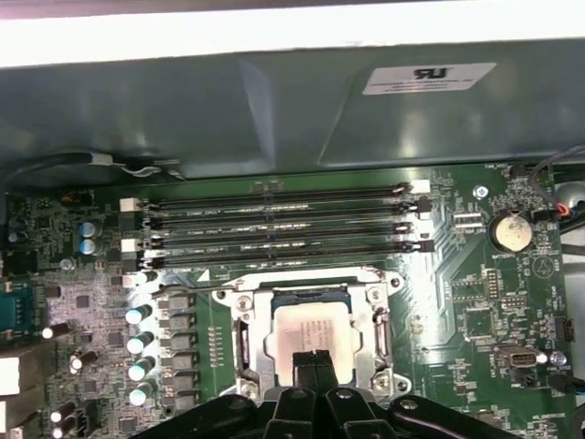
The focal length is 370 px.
How far does the spot at pixel [310, 335] lie from the point of view of this shot? [inches]
Approx. 7.5 inches.
If I'm looking through this camera, how far away is the lowered cpu cover seen at [241, 336]? [inches]
Approx. 7.7 inches.
Which of these two is further from the camera: the spot at pixel [14, 343], the spot at pixel [522, 102]?
The spot at pixel [14, 343].
